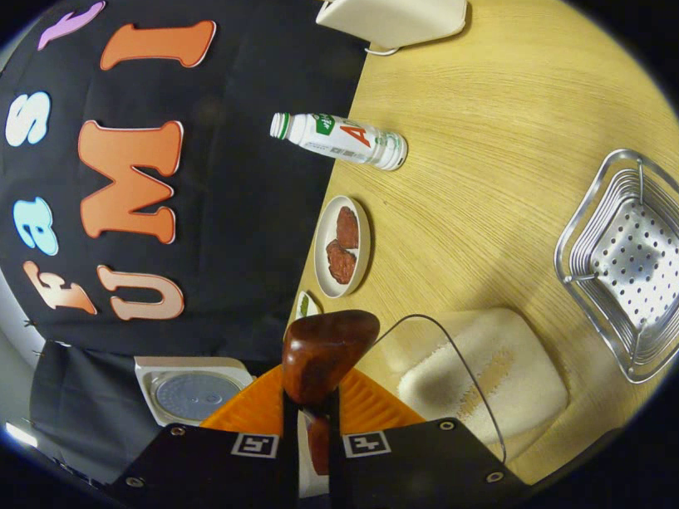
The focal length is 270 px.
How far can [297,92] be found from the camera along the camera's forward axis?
1.701 feet

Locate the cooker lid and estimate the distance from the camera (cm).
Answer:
[189, 393], 38.2 cm

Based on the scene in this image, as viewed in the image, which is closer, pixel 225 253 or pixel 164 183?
pixel 164 183

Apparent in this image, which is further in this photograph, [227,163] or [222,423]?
[227,163]

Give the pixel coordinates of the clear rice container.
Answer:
[480, 383]

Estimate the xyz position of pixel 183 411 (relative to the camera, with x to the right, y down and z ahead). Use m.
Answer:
(-0.299, 0.368, 0.379)

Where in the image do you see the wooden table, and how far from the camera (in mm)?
(505, 106), 189 mm

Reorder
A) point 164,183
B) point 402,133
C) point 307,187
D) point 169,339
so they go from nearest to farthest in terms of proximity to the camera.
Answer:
point 402,133
point 164,183
point 307,187
point 169,339

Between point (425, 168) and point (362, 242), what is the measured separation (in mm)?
168

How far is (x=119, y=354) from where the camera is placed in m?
0.84

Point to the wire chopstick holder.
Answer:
(633, 262)

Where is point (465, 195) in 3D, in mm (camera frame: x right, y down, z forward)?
(139, -70, 260)

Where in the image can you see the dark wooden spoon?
[329, 349]

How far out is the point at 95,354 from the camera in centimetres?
80.1

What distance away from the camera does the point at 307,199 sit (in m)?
0.73

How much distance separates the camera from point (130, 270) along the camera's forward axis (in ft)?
2.14

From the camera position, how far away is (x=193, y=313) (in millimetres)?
844

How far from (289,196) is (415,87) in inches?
18.71

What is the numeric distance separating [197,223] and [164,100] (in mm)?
391

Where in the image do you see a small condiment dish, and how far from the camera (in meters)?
[307, 305], 0.687 meters

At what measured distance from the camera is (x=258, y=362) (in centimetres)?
115.9

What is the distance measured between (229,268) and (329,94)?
644 mm

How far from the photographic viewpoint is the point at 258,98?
0.50 meters
